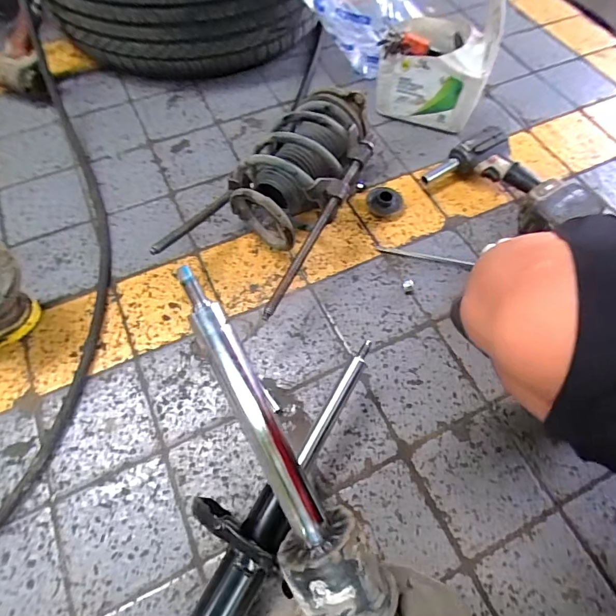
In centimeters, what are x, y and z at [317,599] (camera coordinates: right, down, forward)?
(0.6, 18.6, 26.0)

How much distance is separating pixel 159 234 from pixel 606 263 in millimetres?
717

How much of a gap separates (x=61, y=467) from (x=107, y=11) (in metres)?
0.962

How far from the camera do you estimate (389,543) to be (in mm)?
536

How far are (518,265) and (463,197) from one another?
0.587 meters

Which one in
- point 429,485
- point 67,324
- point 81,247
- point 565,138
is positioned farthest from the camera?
point 565,138

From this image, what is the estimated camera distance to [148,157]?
0.892m

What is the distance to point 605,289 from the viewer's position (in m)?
0.246

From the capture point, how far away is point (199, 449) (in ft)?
1.926

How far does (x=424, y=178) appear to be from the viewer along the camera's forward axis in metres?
0.790

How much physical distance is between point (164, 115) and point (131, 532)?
2.887 feet

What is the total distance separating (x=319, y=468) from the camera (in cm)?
57.7

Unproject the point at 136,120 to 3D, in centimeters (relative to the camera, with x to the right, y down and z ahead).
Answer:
(-40.3, -44.0, 95.9)

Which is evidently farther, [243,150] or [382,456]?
[243,150]

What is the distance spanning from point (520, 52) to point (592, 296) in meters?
1.056

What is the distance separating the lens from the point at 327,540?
0.908ft

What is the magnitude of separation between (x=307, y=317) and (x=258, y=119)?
538mm

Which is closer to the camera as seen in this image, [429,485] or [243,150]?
[429,485]

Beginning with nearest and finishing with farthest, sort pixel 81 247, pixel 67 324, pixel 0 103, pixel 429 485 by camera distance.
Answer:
pixel 429 485, pixel 67 324, pixel 81 247, pixel 0 103

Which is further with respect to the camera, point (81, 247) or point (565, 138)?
point (565, 138)

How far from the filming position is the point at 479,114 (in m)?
0.871

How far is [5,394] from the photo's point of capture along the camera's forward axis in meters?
0.627

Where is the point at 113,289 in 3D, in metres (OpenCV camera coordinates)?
(-0.342, -0.033, 0.719)
